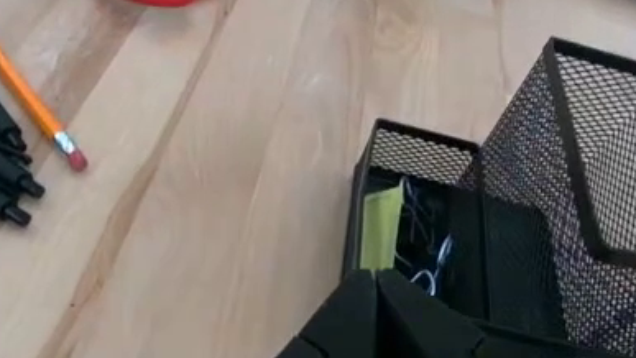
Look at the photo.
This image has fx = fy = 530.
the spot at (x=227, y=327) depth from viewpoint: 20.6 centimetres
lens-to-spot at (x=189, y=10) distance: 33.0 centimetres
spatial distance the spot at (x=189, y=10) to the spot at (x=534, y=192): 23.5 centimetres
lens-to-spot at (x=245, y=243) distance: 23.2 centimetres
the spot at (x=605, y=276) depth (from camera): 15.4 centimetres
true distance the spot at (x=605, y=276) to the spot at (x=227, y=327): 13.4 centimetres
